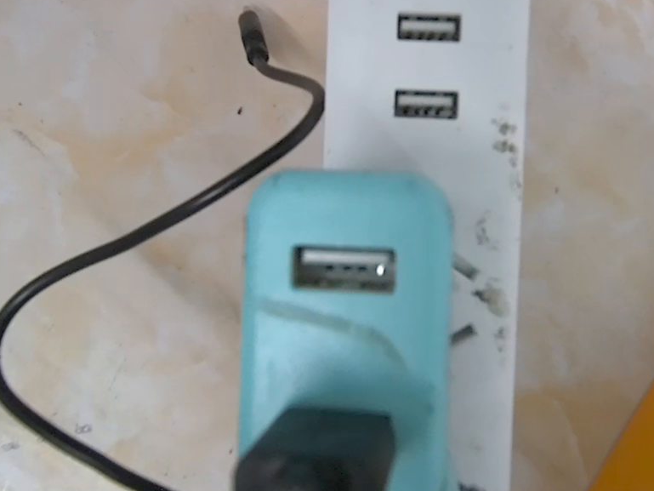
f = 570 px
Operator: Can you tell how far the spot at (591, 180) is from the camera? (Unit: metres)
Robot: 0.187 m.
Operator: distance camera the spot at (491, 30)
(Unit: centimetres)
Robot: 11.1 cm.
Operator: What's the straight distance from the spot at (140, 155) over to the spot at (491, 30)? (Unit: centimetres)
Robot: 10.8 cm.
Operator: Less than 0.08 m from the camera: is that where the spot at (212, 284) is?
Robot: No.
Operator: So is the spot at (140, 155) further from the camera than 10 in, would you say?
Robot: No.
